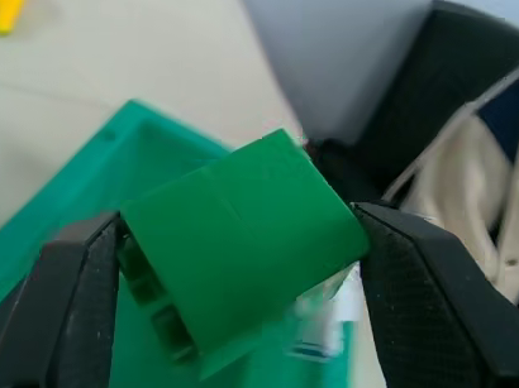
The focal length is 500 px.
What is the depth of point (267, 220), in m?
0.10
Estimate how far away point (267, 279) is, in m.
0.10
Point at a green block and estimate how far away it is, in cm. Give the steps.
Position in the image: (234, 235)
Edge pixels: (169, 289), (342, 202)
Size in the image = √((342 - 169)² + (289 - 202)²) = 194 px
Actual size ≈ 4.0 cm
Distance = focal length · actual size / size in the image = 500 · 4.0 / 194 = 10.3 cm
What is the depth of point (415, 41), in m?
0.81
